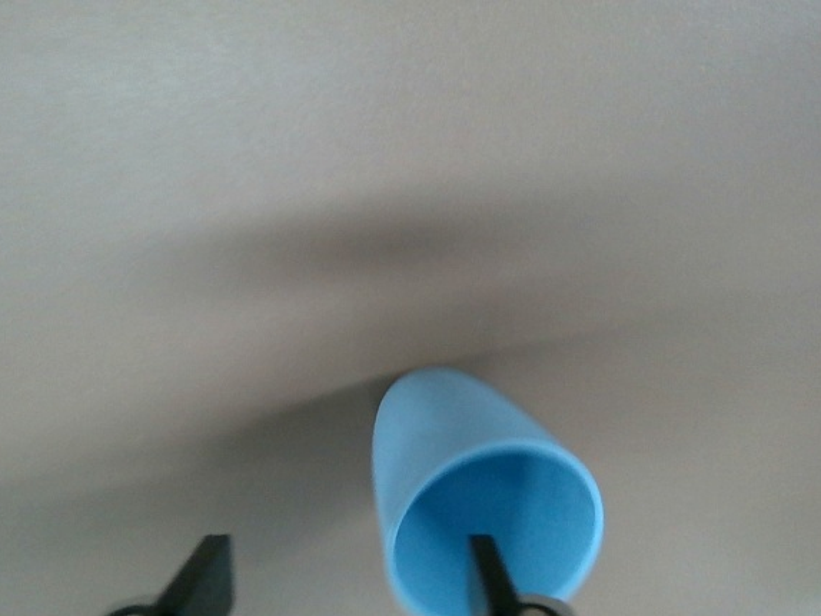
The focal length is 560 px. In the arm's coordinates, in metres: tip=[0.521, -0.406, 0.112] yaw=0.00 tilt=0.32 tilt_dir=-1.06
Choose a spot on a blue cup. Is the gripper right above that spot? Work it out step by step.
Blue cup: at (537, 489)
Where the gripper would land: (322, 388)
Error right in the image ≈ 0.088 m
Error up in the image ≈ -0.028 m
Image right, in the arm's axes = (cos(yaw), sin(yaw)) = (cos(0.00), sin(0.00)) = (1.000, 0.000)
Image up, in the arm's axes = (-sin(yaw), cos(yaw)) = (0.000, 1.000)
Move = error right · image right + error up · image up = 0.088 · (1.000, 0.000) + (-0.028) · (0.000, 1.000) = (0.088, -0.028) m
Goal = tip + move = (0.521, -0.406) + (0.088, -0.028) = (0.609, -0.434) m
Distance to move = √(0.088² + (-0.028)²) = 0.092 m
Lined up (within 0.02 m)? 0.092 ≥ 0.02, so no
